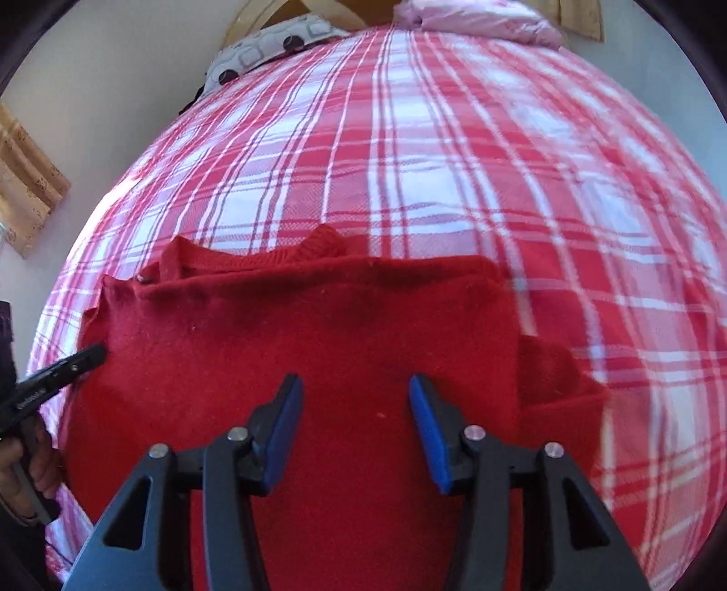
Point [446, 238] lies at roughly 16.0 centimeters from the camera.
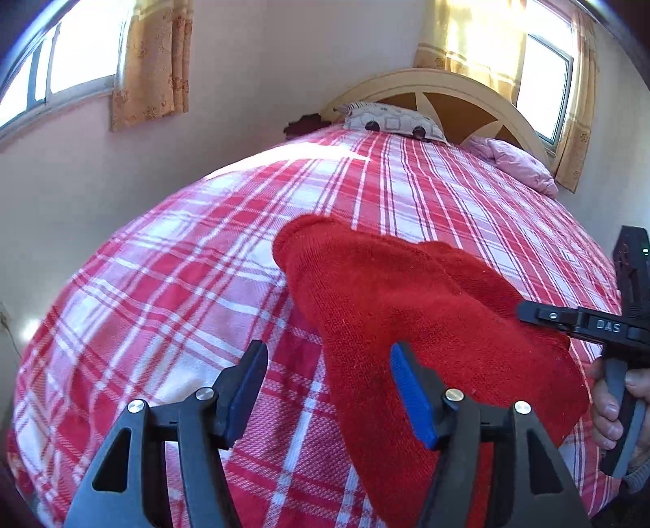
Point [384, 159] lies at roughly 66.8 centimeters from the camera.
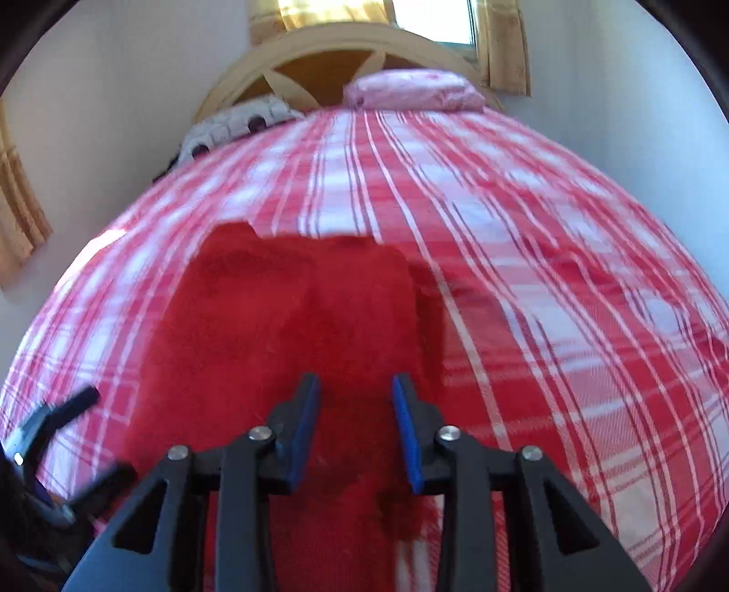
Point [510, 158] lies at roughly 44.6 centimeters from the camera.
